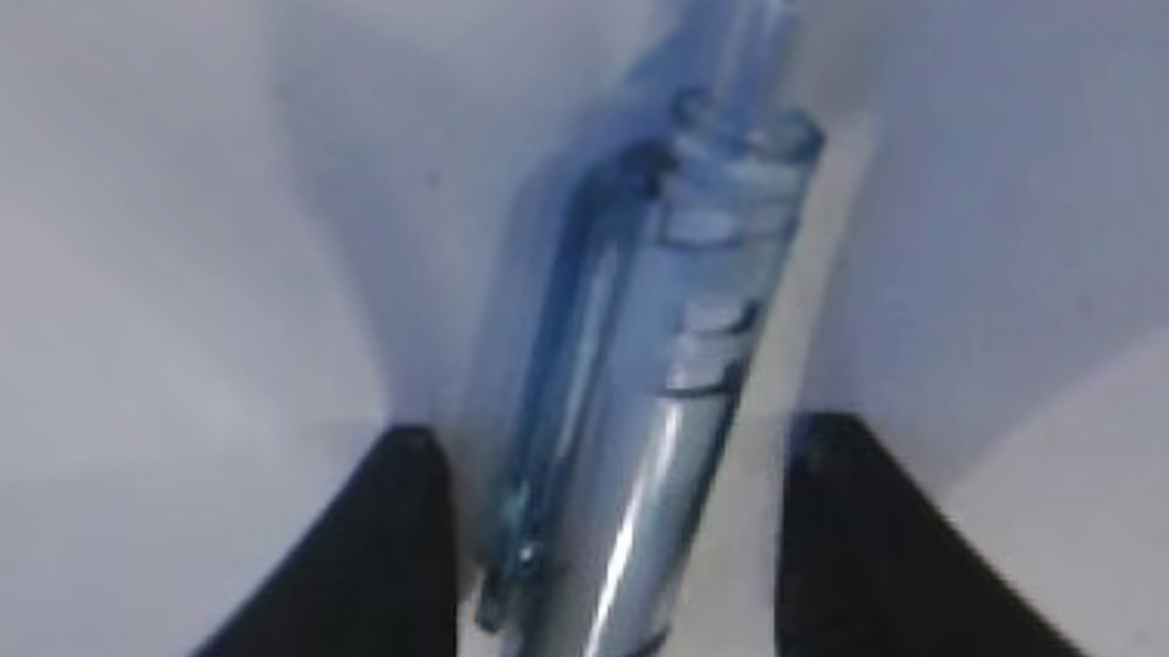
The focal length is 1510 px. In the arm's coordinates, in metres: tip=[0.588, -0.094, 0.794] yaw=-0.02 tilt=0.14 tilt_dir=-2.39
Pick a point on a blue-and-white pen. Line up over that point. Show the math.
Blue-and-white pen: at (683, 226)
Going straight down, the gripper lands at: (608, 467)
Gap right in the image ~ 0.005 m
Gap up in the image ~ 0.028 m
Image right, in the arm's axes = (cos(yaw), sin(yaw)) = (cos(-0.02), sin(-0.02)) = (1.000, -0.020)
Image up, in the arm's axes = (-sin(yaw), cos(yaw)) = (0.020, 1.000)
Move = gap right * image right + gap up * image up = 0.005 * (1.000, -0.020) + 0.028 * (0.020, 1.000) = (0.006, 0.028) m
Target = tip + move = (0.588, -0.094) + (0.006, 0.028) = (0.594, -0.066) m
Length of the move = sqrt(0.006**2 + 0.028**2) = 0.029 m
Lined up already (within 0.02 m)? 0.029 >= 0.02, so no
